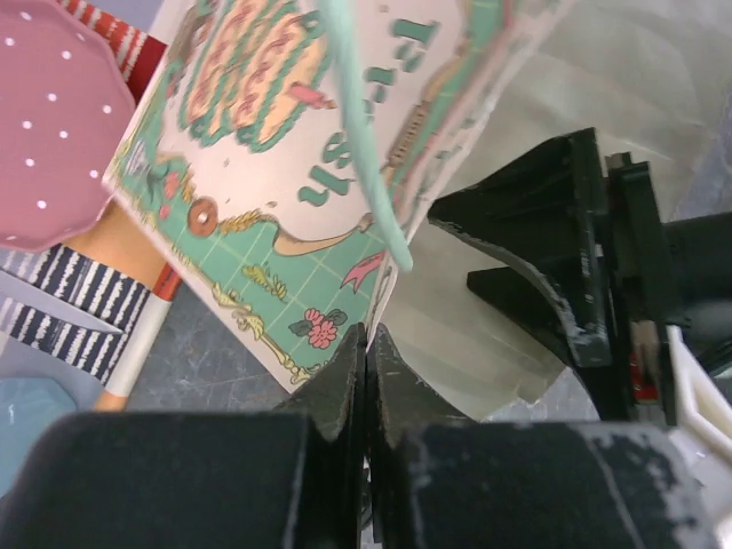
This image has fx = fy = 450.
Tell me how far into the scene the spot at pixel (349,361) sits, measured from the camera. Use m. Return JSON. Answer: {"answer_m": 0.107}
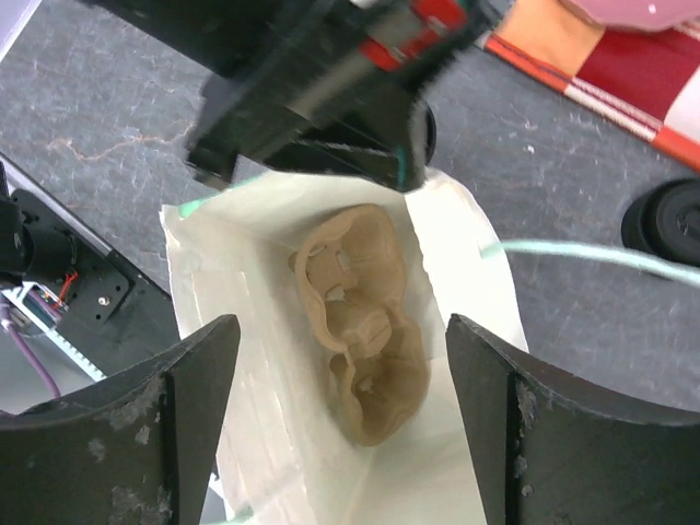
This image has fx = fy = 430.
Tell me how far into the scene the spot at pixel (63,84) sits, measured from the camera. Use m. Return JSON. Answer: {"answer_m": 0.526}
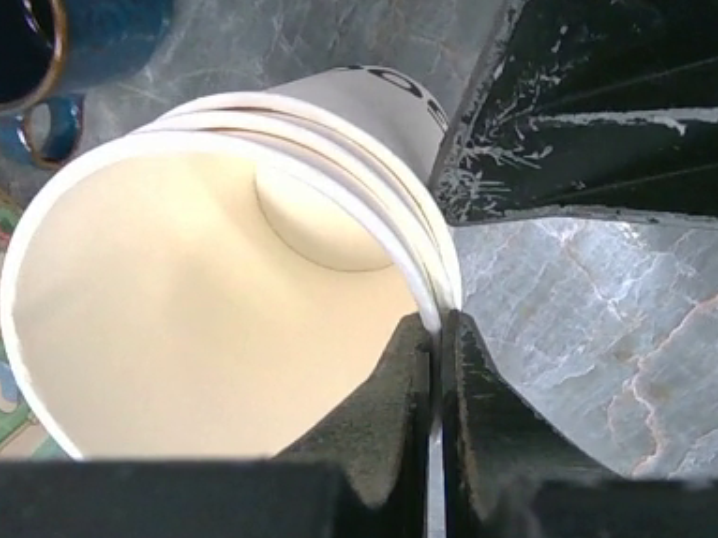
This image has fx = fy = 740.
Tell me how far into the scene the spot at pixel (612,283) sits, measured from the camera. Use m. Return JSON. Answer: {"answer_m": 0.299}
